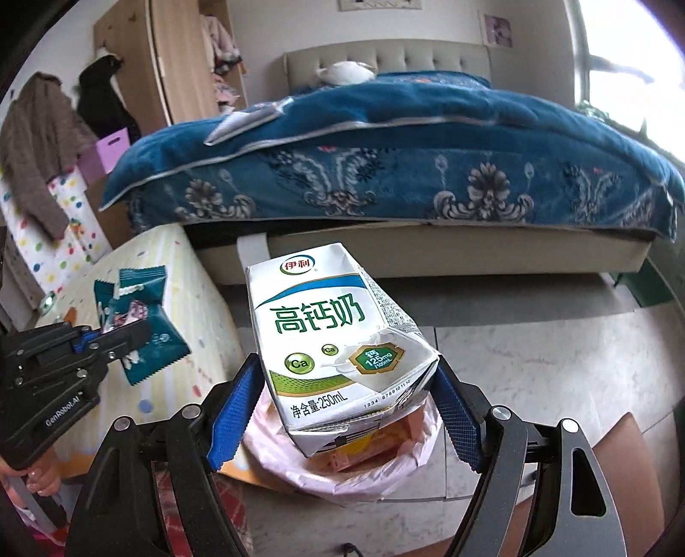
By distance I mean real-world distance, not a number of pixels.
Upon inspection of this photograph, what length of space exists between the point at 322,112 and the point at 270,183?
0.168 meters

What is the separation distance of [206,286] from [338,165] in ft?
1.314

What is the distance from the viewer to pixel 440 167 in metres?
0.417

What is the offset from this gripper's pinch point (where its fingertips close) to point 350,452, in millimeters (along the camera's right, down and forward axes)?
(6, 214, 227)

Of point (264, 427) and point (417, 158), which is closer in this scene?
point (264, 427)

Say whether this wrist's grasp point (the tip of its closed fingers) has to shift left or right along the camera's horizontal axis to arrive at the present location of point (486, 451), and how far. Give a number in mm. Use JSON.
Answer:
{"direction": "right", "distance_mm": 39}

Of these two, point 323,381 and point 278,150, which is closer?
point 323,381

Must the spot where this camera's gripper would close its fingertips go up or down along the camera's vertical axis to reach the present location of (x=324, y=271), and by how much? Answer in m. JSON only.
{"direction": "up", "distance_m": 0.047}

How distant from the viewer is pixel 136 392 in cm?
17.4

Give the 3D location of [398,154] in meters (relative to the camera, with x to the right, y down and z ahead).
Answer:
(0.092, -0.239, 0.411)

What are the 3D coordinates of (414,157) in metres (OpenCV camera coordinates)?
(0.121, -0.234, 0.412)

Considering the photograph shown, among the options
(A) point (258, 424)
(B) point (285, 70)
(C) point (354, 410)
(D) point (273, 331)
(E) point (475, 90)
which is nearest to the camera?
(C) point (354, 410)

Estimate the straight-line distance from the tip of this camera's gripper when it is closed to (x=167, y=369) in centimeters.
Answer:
21.6

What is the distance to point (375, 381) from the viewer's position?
93 mm

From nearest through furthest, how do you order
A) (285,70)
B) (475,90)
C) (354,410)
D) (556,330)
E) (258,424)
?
(354,410)
(258,424)
(475,90)
(556,330)
(285,70)

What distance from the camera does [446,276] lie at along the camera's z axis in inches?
32.40

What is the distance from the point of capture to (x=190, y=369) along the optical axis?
261 mm

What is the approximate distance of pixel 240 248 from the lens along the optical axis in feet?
1.968

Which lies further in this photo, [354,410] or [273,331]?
[273,331]

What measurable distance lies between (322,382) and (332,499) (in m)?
0.255

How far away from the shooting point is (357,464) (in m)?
0.346

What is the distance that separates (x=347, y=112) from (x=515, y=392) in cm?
69.3

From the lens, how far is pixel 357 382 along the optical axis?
0.092 meters

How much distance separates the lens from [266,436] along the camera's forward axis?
0.961ft

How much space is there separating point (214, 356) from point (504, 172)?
60.3cm

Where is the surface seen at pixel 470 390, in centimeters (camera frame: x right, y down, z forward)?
(4.4, 3.5, 8.2)

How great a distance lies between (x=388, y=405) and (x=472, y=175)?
46.9 centimetres
